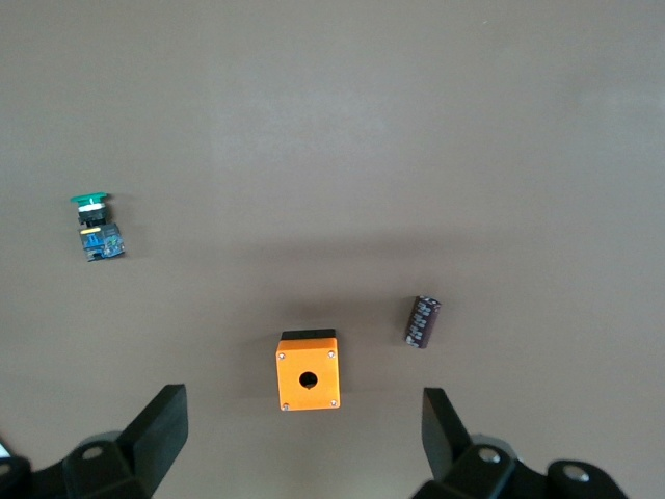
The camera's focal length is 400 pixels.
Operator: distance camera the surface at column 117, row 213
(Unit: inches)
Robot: 20 in.
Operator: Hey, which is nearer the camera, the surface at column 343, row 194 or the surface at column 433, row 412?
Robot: The surface at column 433, row 412.
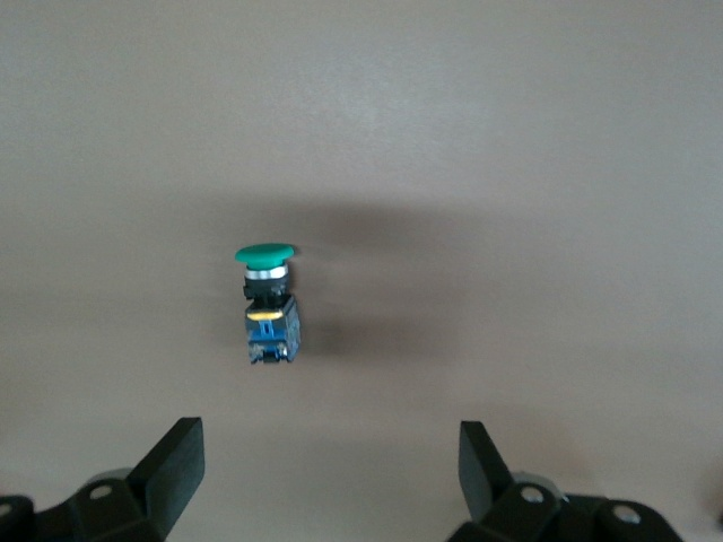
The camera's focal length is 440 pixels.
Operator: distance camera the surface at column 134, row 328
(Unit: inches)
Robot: 13 in.
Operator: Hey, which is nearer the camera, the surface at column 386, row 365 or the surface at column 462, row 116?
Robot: The surface at column 462, row 116.
